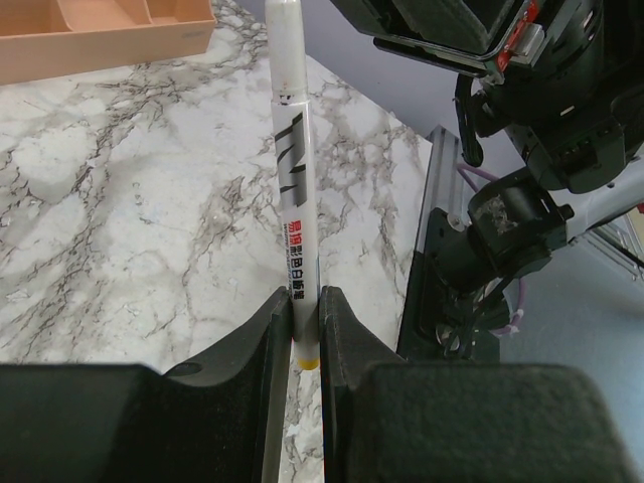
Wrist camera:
Can you tell how far the spot at (484, 121) is from the camera in centimetres? Number only.
23.2

Distance from camera: which is greater, the spot at (569, 186) or the spot at (550, 219)?
spot at (550, 219)

The spot at (354, 345) vs the spot at (124, 354): is the first one nearer the camera?
yep

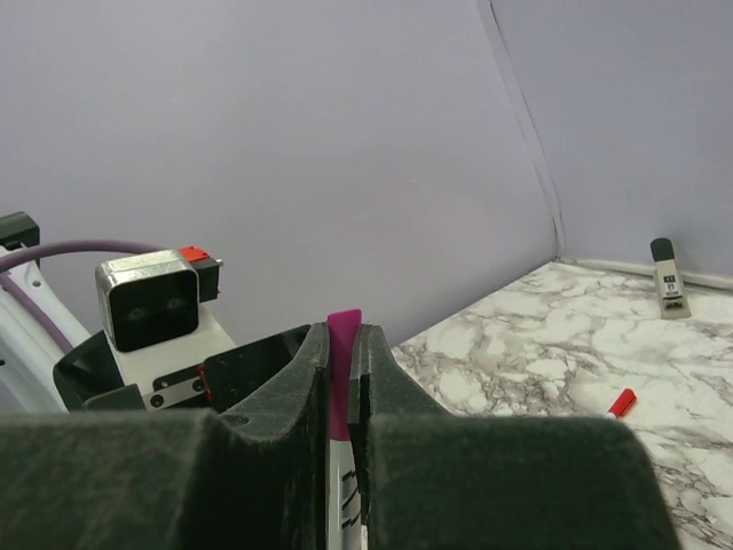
Can you tell how far the spot at (316, 403) is from the camera in centimetres? Number only.
8.3

Distance from camera: which is greater, the spot at (96, 140) or the spot at (603, 146)?
spot at (603, 146)

The spot at (569, 164) vs the spot at (600, 91): is the first one nearer the camera?
nope

